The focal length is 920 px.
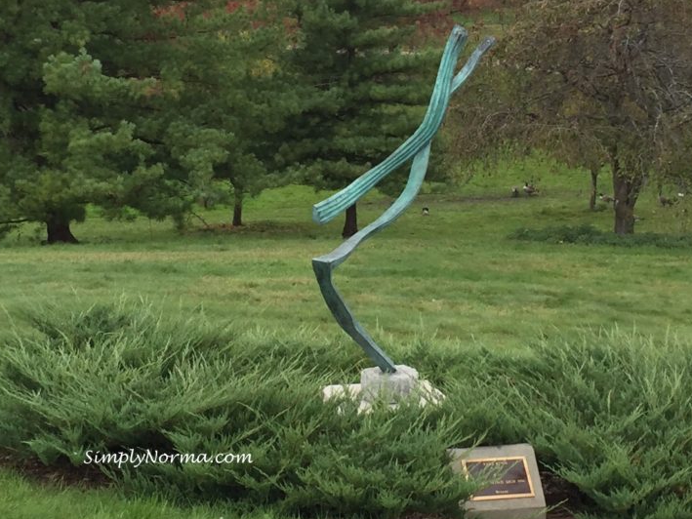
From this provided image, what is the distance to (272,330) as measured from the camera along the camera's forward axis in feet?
20.8

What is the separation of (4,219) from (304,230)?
6691 millimetres

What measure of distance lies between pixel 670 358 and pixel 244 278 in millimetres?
5982

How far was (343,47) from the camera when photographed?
17.9 meters

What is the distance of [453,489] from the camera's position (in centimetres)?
367

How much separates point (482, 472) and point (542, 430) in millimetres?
553

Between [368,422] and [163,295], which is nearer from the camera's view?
[368,422]

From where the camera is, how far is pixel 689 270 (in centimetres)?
1238

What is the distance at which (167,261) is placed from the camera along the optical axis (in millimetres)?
11586

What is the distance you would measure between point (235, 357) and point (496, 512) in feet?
6.12

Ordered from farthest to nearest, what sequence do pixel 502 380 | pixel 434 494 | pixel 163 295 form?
1. pixel 163 295
2. pixel 502 380
3. pixel 434 494

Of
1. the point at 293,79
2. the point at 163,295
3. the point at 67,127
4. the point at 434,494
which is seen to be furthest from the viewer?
the point at 293,79

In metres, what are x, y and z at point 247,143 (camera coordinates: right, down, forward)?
(-1.86, -2.19, 17.36)

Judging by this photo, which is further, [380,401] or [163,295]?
[163,295]

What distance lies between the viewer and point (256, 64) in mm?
17238

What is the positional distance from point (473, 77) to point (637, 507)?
13372 millimetres

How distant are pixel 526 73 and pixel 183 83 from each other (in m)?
6.08

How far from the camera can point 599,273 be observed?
1182cm

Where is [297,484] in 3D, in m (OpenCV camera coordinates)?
(-0.20, 0.91, 3.75)

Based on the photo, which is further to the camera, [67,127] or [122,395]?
[67,127]

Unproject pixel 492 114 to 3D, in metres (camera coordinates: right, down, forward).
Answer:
(2.44, -2.42, 15.32)

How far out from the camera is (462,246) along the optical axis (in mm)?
14943

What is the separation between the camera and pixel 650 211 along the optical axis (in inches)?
902
